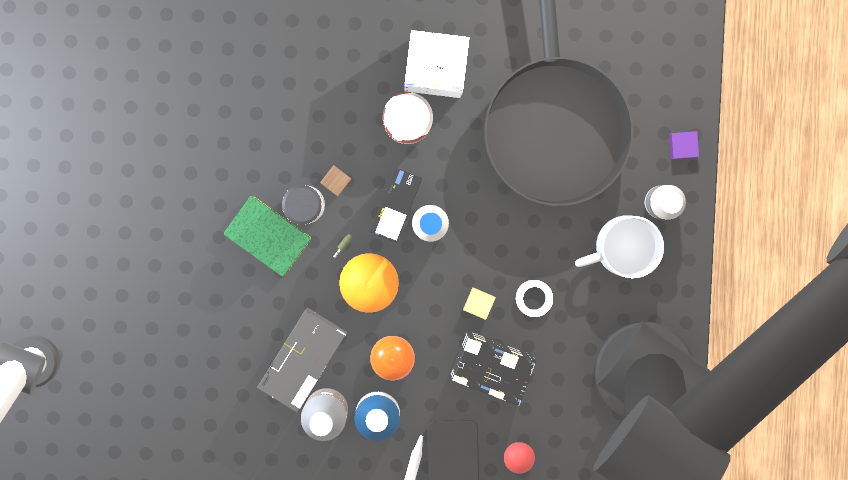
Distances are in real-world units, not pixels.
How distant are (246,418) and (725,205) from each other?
106.3cm

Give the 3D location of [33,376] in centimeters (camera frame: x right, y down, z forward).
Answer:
(-51.1, 17.9, 328.1)

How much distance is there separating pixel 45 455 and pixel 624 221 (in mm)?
864

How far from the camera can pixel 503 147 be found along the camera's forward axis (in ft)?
11.369

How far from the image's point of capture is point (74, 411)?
11.386 ft

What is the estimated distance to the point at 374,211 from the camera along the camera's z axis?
346.9 cm

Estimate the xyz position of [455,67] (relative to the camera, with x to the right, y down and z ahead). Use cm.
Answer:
(4.1, -22.6, 328.4)

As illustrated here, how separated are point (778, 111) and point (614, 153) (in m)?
0.775

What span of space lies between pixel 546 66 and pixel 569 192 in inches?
6.97

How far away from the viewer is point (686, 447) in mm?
2765

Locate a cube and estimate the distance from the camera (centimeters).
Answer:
(479,303), 343.9 centimeters

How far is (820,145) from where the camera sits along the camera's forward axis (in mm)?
4165

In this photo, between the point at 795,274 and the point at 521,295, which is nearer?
the point at 521,295

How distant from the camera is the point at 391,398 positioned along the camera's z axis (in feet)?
11.230

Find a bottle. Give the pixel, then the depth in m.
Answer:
[665, 202], 3.337 m

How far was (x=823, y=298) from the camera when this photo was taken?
287.2 cm

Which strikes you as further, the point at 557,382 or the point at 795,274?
the point at 795,274

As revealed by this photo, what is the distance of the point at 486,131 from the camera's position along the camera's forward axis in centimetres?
335.4

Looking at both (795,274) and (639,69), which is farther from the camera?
(795,274)
